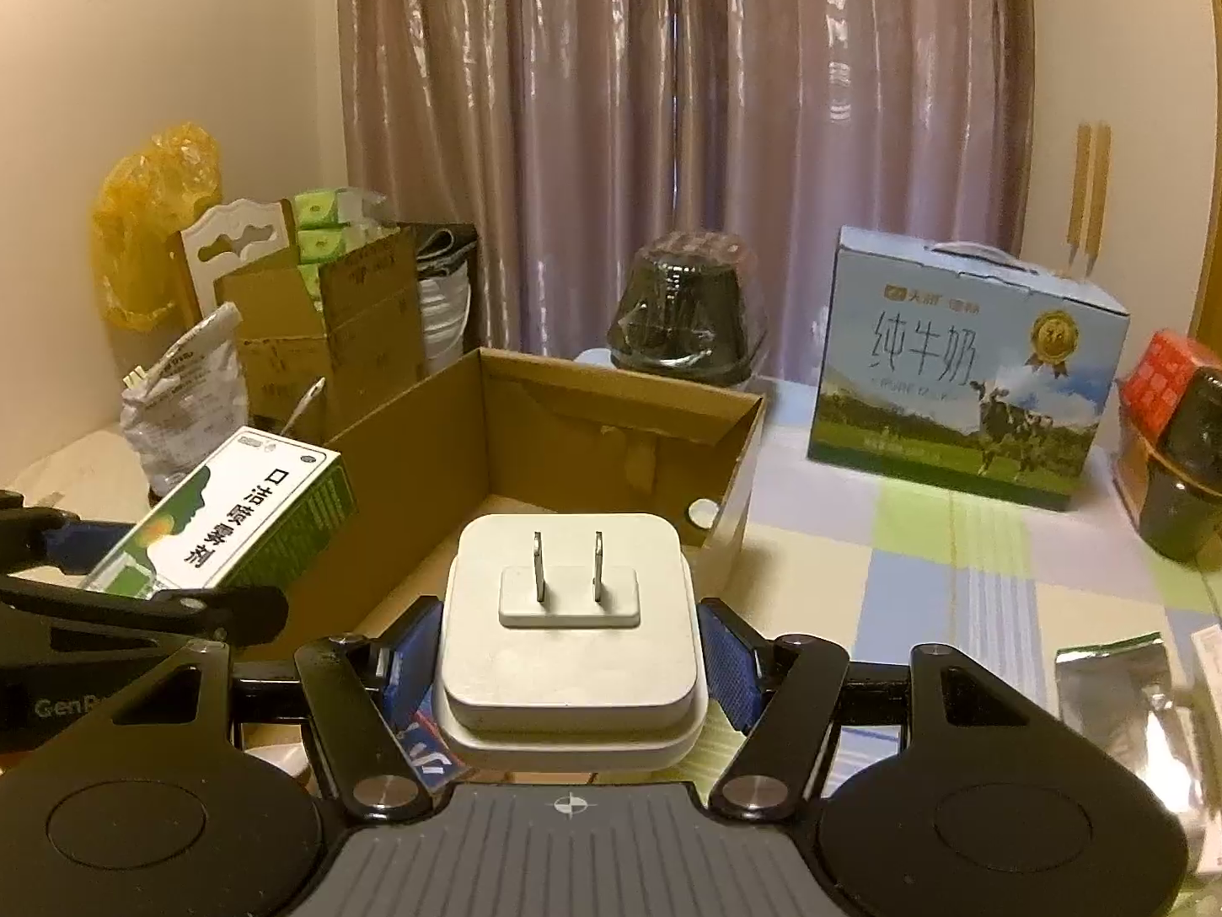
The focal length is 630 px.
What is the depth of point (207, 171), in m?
1.180
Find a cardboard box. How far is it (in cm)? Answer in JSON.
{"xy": [972, 365], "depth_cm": 44.3}
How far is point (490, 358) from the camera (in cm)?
44.7
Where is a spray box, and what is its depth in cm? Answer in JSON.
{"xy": [255, 513], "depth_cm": 18.7}
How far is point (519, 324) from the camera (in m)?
1.700
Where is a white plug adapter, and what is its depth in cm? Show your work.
Pixel: (569, 662)
Edge pixels: (441, 643), (699, 643)
Size in the image = 699 - 441 = 258 px
Actual size ≈ 5.0 cm
Depth = focal length × actual size / size in the image = 630 × 5.0 / 258 = 12.2 cm
